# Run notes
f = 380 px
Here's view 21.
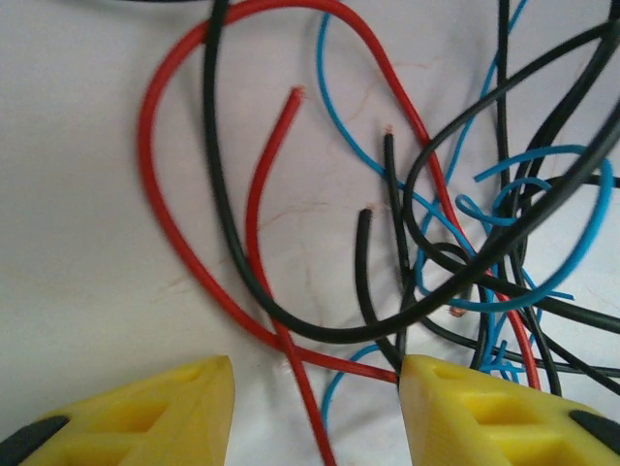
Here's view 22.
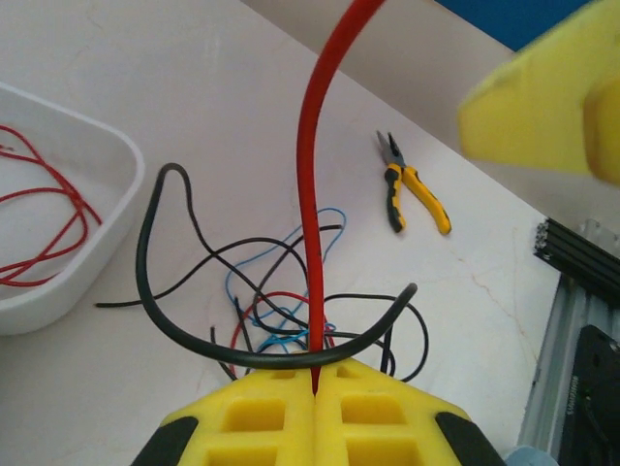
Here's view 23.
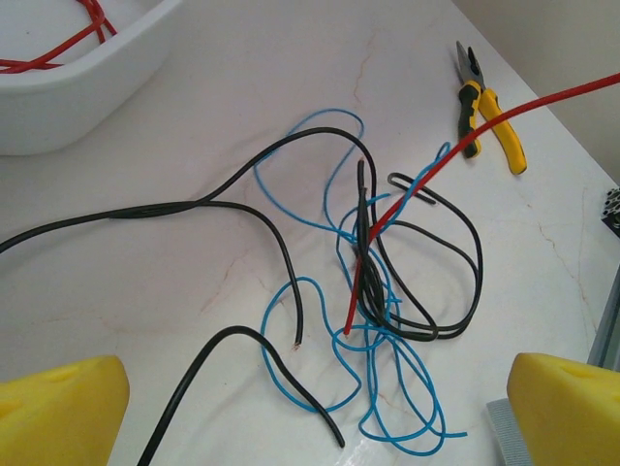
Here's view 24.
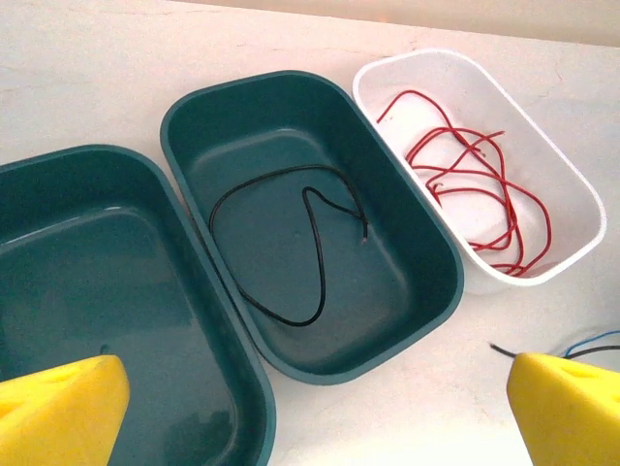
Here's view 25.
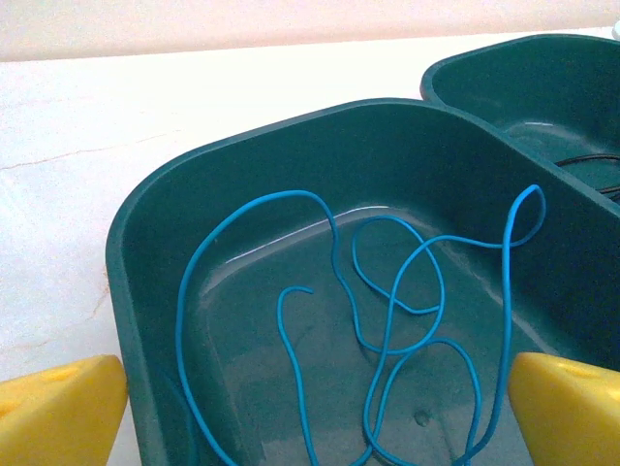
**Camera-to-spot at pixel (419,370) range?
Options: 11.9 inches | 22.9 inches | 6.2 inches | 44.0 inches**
6.2 inches

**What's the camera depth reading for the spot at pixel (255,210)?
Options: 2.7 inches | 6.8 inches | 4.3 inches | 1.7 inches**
6.8 inches

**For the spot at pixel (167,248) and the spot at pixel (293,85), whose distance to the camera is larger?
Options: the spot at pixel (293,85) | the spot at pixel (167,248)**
the spot at pixel (293,85)

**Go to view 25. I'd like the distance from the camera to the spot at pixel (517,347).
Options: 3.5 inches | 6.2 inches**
6.2 inches

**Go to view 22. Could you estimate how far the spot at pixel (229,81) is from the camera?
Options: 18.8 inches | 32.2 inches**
18.8 inches

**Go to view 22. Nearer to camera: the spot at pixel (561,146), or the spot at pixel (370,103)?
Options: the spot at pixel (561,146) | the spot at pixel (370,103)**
the spot at pixel (561,146)

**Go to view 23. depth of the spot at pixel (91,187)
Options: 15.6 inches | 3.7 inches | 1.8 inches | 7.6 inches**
7.6 inches

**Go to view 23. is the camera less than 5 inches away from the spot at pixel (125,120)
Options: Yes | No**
No

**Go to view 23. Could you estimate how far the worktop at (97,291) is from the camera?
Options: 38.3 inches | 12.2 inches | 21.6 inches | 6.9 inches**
6.9 inches

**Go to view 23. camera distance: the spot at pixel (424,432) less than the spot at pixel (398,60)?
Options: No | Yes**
Yes

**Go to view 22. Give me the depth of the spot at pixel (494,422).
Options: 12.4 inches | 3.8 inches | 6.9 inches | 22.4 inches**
12.4 inches

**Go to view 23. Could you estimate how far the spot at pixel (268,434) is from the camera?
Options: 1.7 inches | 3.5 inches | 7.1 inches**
7.1 inches

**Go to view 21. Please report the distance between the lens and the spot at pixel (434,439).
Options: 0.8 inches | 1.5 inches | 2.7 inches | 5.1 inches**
2.7 inches

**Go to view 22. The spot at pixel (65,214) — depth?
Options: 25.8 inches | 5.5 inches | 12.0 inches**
12.0 inches

